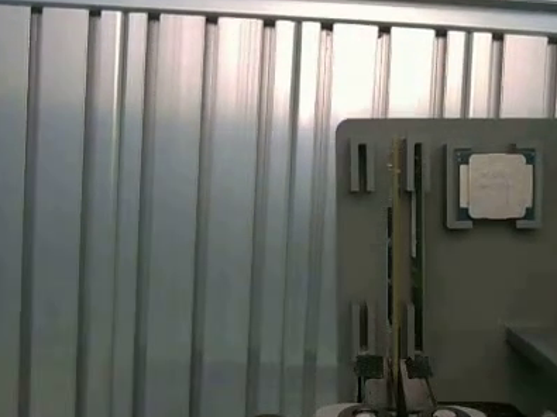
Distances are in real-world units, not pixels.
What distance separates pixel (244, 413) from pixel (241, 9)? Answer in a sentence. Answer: That's roughly 278 millimeters.
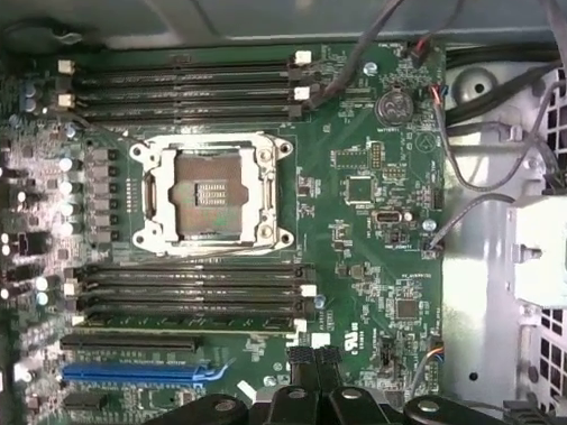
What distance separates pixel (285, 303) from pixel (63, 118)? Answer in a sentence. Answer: That's roughly 188 millimeters.
